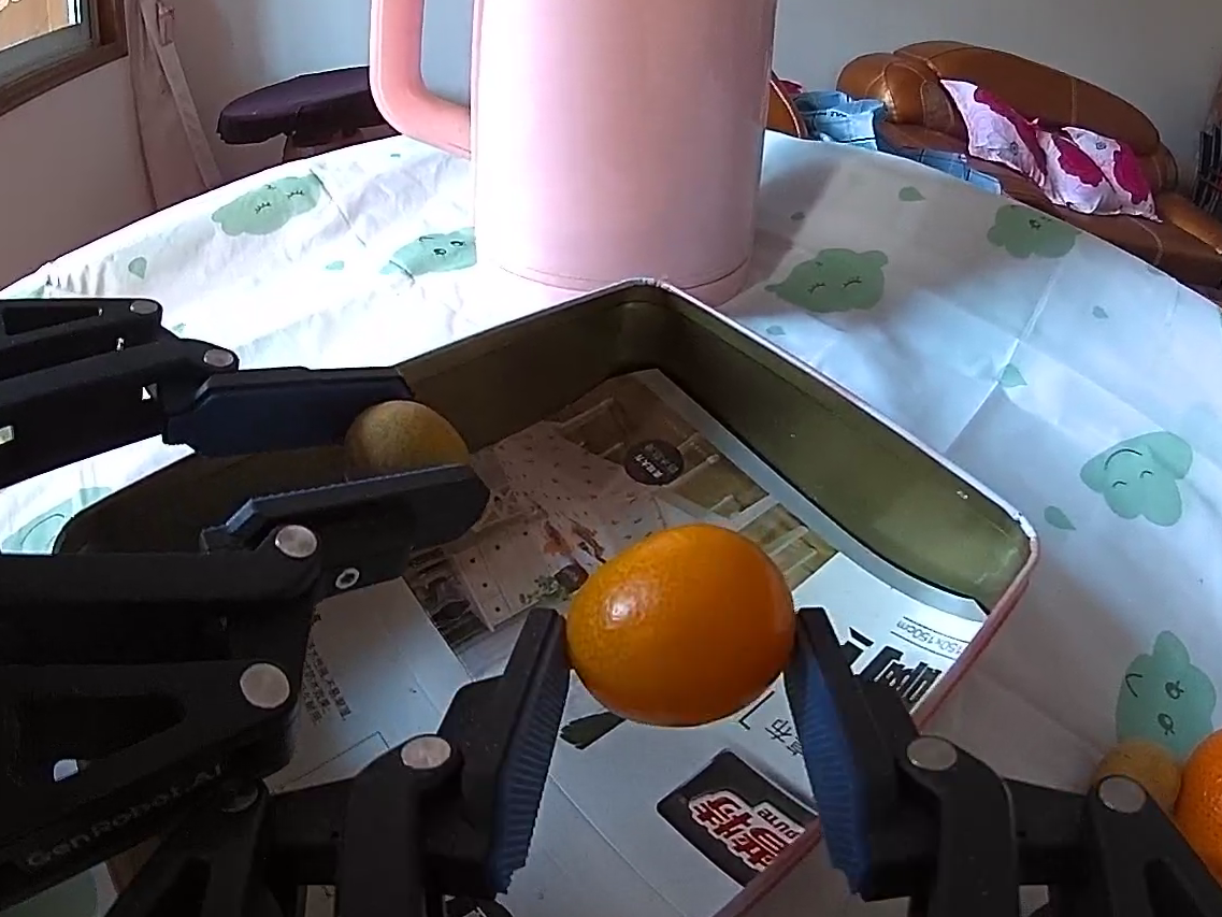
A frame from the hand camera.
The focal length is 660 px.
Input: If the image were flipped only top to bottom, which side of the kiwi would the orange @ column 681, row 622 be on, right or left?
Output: right
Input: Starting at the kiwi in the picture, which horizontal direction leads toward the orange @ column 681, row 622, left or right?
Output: right
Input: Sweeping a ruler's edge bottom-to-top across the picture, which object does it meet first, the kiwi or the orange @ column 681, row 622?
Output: the orange
